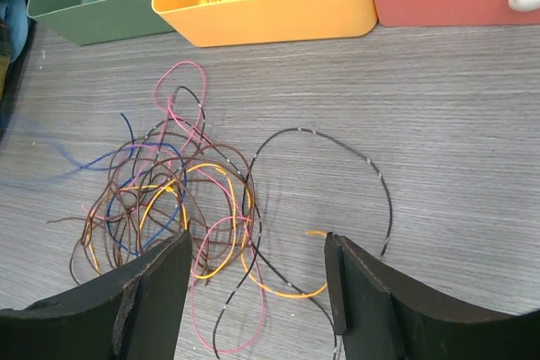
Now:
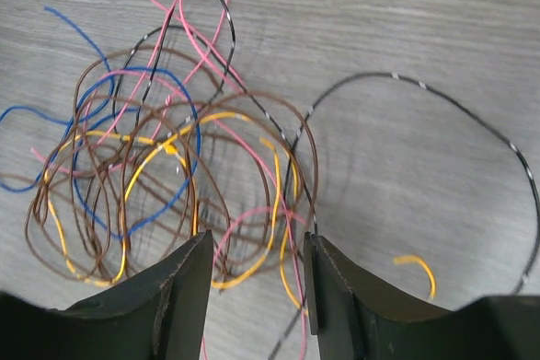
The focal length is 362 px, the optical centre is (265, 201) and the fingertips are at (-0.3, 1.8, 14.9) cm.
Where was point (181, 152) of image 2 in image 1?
[175, 189]
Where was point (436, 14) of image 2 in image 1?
[318, 93]
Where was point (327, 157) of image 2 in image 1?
[266, 183]
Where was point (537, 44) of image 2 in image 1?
[372, 102]
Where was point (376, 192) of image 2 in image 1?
[298, 199]
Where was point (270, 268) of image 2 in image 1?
[236, 261]
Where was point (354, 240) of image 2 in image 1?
[288, 232]
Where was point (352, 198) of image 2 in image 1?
[284, 205]
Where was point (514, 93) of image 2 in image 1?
[365, 129]
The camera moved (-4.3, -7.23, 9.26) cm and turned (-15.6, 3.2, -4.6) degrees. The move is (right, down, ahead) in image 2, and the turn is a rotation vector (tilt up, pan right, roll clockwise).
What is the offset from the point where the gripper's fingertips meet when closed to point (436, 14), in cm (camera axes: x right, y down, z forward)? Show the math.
Same point in image 1: (318, 93)
Lens distortion: small
Without the rotation = (318, 93) rotated by (15.6, -3.2, 4.6) degrees = (317, -21)
Disparity in x = 317 − 436 = -119 px
Pixels from centre = 317 − 265 = 52 px
Depth = (focal length × move right − pixels from centre × move ahead) / disparity = (362 × (-4.3) − 52 × 9.26) / (-119) = (-1556.6 − 481.52) / (-119) = -2038.12 / (-119) = 17.1 cm
Right of the camera ≈ 8.2 cm
Down from the camera ≈ -9.0 cm
From the fingertips = (right, down, depth) − fingertips = (8.2, -9.0, 17.1) − (-0.3, 1.8, 14.9) = (8.5, -10.8, 2.2) cm
Between the fingers? no
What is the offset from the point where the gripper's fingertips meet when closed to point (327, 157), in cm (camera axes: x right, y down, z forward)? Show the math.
Same point in image 1: (266, 183)
Lens distortion: small
Without the rotation = (266, 183) rotated by (15.6, -3.2, 4.6) degrees = (251, 80)
Disparity in y = 80 − 157 = -77 px
Pixels from centre = 80 − 201 = -121 px
Depth = (focal length × move down − pixels from centre × move ahead) / disparity = (362 × (-7.23) − (-121) × 9.26) / (-77) = (-2617.26 − (-1120.46)) / (-77) = -1496.8 / (-77) = 19.4 cm
Right of the camera = (x − centre x) × depth / focal length = (327 − 265) × 19.4 / 362 = 3.3 cm
Down from the camera = (y − centre y) × depth / focal length = (157 − 201) × 19.4 / 362 = -2.4 cm
From the fingertips = (right, down, depth) − fingertips = (3.3, -2.4, 19.4) − (-0.3, 1.8, 14.9) = (3.6, -4.2, 4.5) cm
Between the fingers? no
